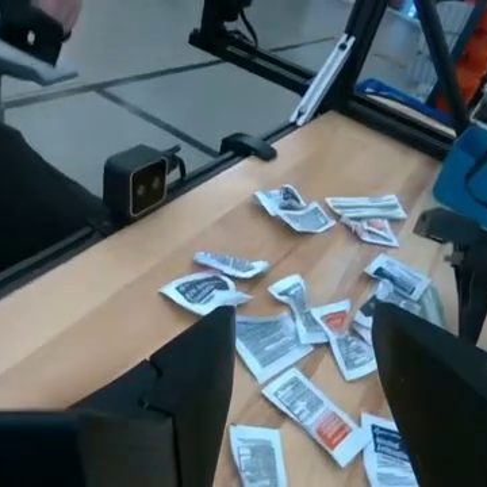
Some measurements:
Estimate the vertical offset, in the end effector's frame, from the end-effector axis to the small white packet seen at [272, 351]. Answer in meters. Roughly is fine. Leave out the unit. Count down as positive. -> 0.11
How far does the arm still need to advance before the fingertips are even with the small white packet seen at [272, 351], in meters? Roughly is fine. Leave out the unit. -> 0.15
